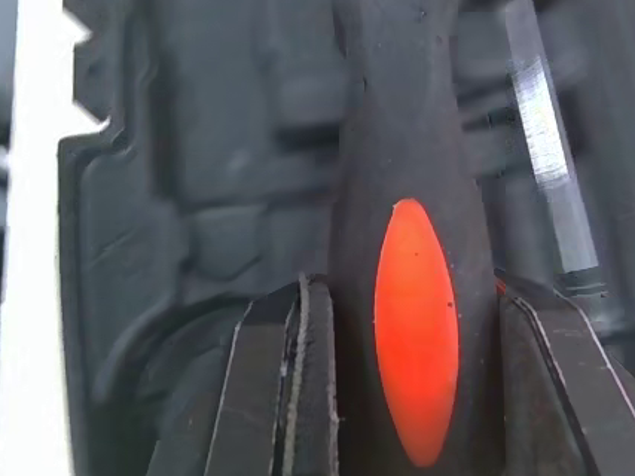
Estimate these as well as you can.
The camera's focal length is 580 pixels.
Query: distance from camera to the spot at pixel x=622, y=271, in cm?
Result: 13.5 centimetres.
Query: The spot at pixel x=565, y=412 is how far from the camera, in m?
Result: 0.059 metres.
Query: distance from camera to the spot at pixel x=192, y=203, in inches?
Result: 6.3 inches.
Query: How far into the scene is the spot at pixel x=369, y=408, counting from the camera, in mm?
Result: 77 millimetres.
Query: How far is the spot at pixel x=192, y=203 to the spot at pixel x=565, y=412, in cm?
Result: 12.0 centimetres.
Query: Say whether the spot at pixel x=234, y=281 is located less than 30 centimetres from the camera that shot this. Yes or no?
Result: Yes.
